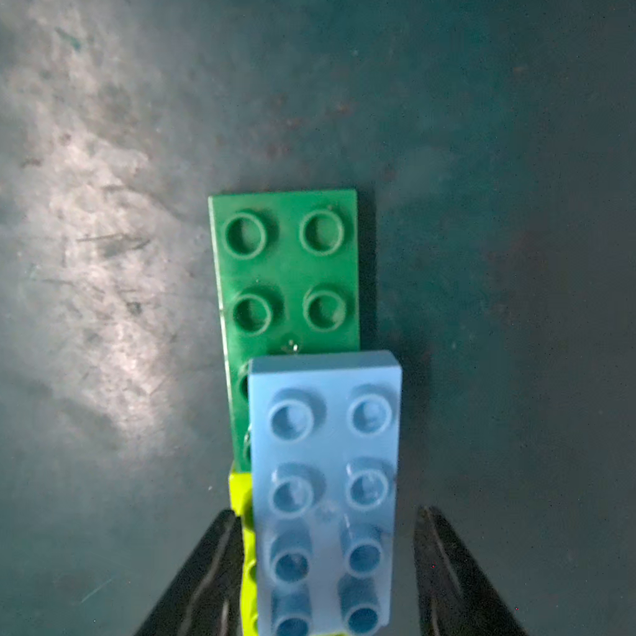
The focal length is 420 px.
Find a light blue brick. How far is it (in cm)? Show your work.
Position in the image: (324, 402)
Endpoints: (323, 354), (335, 634)
Apparent size = √((335 - 323)² + (634 - 354)²) = 280 px
Actual size ≈ 6.3 cm
Depth = focal length × actual size / apparent size = 420 × 6.3 / 280 = 9.4 cm
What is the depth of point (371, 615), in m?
0.10
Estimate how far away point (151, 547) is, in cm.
12.8
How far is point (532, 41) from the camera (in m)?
0.10
